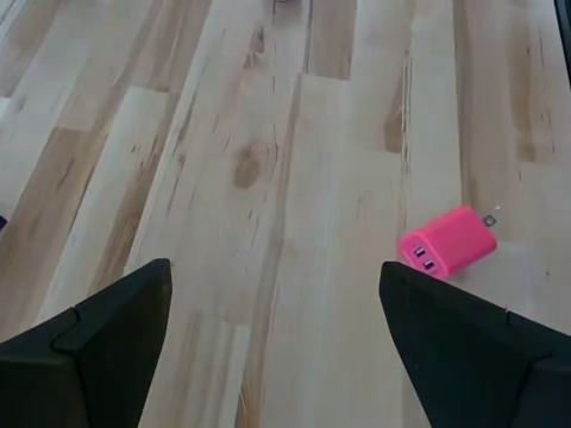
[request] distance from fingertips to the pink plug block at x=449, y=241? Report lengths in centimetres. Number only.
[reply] 16.4
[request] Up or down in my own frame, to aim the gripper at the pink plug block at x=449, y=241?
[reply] down
